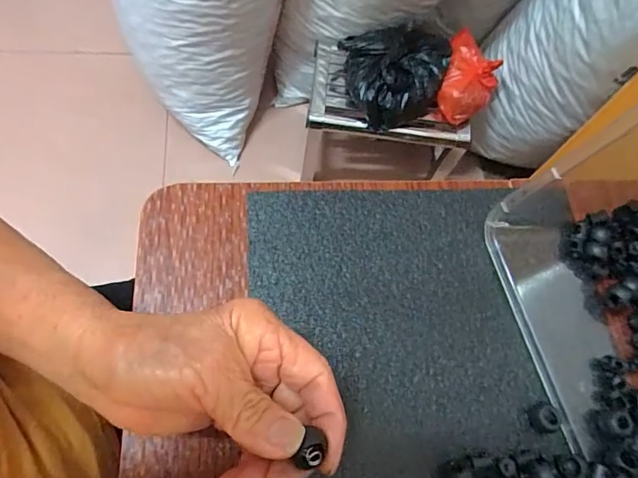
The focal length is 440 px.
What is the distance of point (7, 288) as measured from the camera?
23.3 centimetres

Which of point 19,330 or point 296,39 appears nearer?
point 19,330

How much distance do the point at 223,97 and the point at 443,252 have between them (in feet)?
2.21

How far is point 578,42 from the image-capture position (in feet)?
2.01

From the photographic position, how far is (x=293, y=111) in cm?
102.4

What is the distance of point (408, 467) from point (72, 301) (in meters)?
0.21

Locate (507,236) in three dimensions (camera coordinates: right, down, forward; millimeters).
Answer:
(135, -2, 321)

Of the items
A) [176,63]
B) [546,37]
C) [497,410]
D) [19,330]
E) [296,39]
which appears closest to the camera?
[19,330]

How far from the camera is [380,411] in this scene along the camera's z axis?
0.901ft

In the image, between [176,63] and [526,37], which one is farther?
[176,63]

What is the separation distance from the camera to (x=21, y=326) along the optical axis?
0.748 feet

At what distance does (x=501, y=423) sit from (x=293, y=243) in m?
0.18

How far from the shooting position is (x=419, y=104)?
0.77 metres

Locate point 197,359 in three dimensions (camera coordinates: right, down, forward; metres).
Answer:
(-0.052, 0.052, 0.192)

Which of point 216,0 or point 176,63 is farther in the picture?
point 176,63

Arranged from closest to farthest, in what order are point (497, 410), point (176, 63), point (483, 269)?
point (497, 410) < point (483, 269) < point (176, 63)

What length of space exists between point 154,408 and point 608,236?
0.32 meters

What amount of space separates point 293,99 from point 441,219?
2.487 feet

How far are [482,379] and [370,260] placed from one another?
10.6 centimetres

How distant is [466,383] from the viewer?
0.942 feet

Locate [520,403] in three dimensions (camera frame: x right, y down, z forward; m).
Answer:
(0.130, 0.106, 0.287)

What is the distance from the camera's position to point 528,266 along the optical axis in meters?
0.32

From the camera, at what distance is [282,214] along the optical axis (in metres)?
0.32
